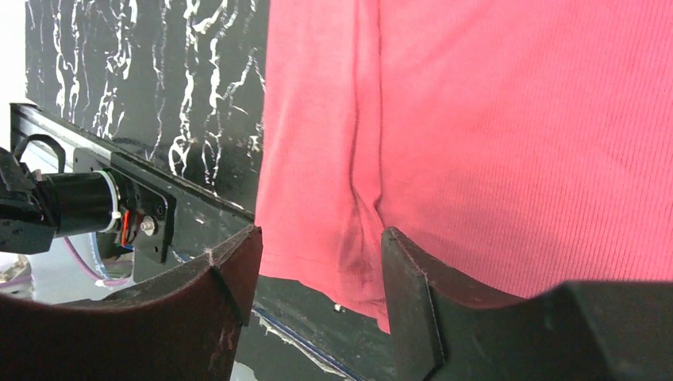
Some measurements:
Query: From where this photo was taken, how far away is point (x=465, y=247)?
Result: ~6.9 inches
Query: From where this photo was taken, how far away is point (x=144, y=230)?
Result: ~13.2 inches
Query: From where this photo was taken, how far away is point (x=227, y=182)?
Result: ~10.8 inches
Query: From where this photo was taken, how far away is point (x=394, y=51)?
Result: ~7.4 inches
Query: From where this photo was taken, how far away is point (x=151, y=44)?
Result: ~12.3 inches
